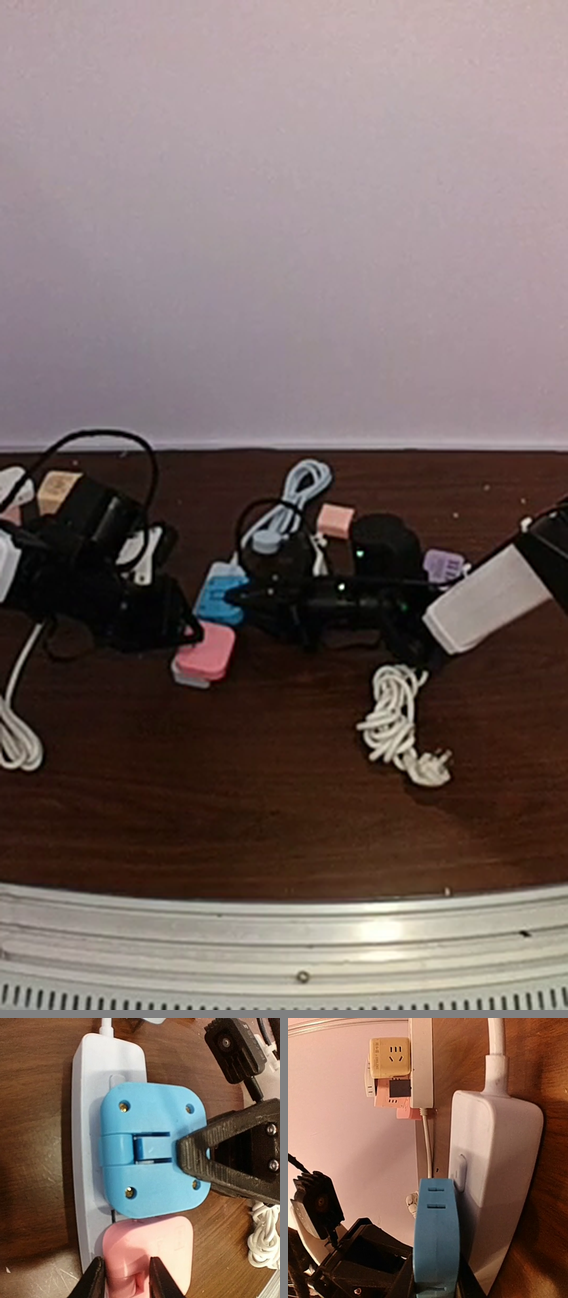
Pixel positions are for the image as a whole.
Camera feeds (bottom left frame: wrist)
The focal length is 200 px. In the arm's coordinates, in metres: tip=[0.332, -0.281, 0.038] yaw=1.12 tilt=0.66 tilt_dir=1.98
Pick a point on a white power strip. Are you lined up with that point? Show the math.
White power strip: pixel (87, 1135)
Where the gripper would land if lowered straight down: (126, 1265)
Error right in the image: about -0.017 m
Error up in the image: about 0.068 m
Image right, in the arm's axes = (cos(yaw), sin(yaw)) = (cos(1.12), sin(1.12)) = (0.436, 0.900)
Image up, in the arm's axes = (-sin(yaw), cos(yaw)) = (-0.900, 0.436)
Move = error right * image right + error up * image up = -0.017 * (0.436, 0.900) + 0.068 * (-0.900, 0.436) = (-0.069, 0.014) m
Target = tip + move = (0.332, -0.281) + (-0.069, 0.014) = (0.263, -0.267) m
Distance to move = sqrt((-0.069)^2 + 0.014^2) = 0.070 m
Lined up (within 0.02 m)? 0.070 >= 0.02, so no
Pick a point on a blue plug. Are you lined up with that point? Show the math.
Blue plug: pixel (154, 1111)
Where the gripper would land if lowered straight down: (126, 1265)
Error right in the image: about 0.010 m
Error up in the image: about 0.079 m
Image right, in the arm's axes = (cos(yaw), sin(yaw)) = (cos(1.12), sin(1.12)) = (0.436, 0.900)
Image up, in the arm's axes = (-sin(yaw), cos(yaw)) = (-0.900, 0.436)
Move = error right * image right + error up * image up = 0.010 * (0.436, 0.900) + 0.079 * (-0.900, 0.436) = (-0.067, 0.043) m
Target = tip + move = (0.332, -0.281) + (-0.067, 0.043) = (0.265, -0.238) m
Distance to move = sqrt((-0.067)^2 + 0.043^2) = 0.080 m
Lined up (within 0.02 m)? 0.080 >= 0.02, so no
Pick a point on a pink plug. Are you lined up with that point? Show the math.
Pink plug: pixel (169, 1242)
Where the gripper would land if lowered straight down: (126, 1265)
Error right in the image: about 0.025 m
Error up in the image: about 0.010 m
Image right, in the arm's axes = (cos(yaw), sin(yaw)) = (cos(1.12), sin(1.12)) = (0.436, 0.900)
Image up, in the arm's axes = (-sin(yaw), cos(yaw)) = (-0.900, 0.436)
Move = error right * image right + error up * image up = 0.025 * (0.436, 0.900) + 0.010 * (-0.900, 0.436) = (0.002, 0.027) m
Target = tip + move = (0.332, -0.281) + (0.002, 0.027) = (0.334, -0.254) m
Distance to move = sqrt(0.002^2 + 0.027^2) = 0.027 m
Lined up (within 0.02 m)? 0.027 >= 0.02, so no
